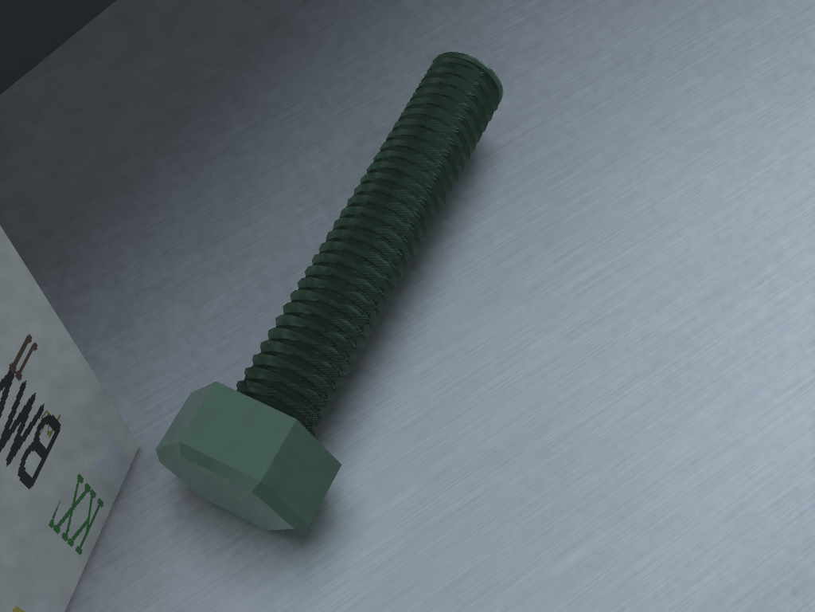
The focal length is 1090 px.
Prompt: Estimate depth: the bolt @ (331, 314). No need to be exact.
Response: Approximately 230 mm.

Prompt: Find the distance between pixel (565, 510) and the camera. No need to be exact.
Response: Approximately 235 mm.

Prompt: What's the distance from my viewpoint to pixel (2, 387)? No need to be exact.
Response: Approximately 172 mm.

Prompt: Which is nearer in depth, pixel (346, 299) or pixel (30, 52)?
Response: Pixel (346, 299).

